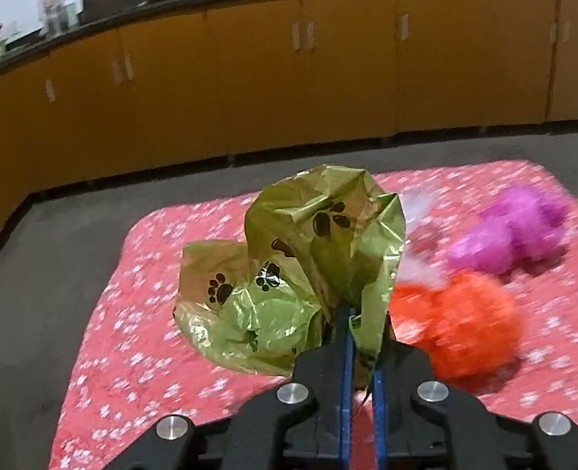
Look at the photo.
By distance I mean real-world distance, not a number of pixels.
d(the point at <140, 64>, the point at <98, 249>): 75 cm
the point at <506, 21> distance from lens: 131 cm
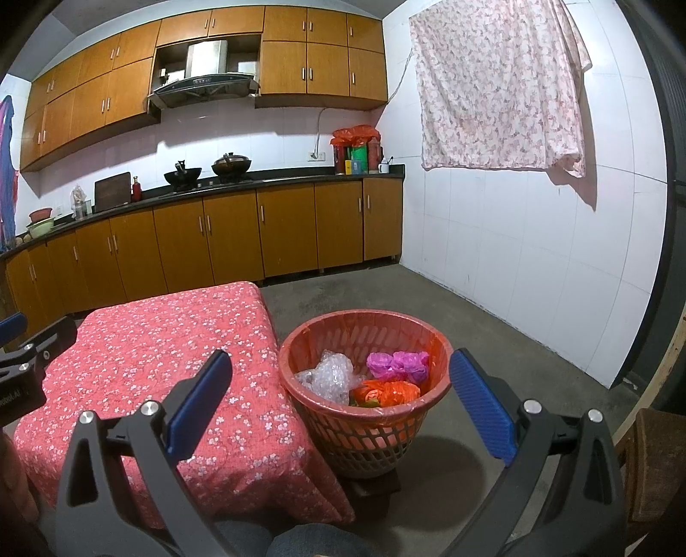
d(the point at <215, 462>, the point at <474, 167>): 168 cm
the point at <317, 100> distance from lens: 185 cm
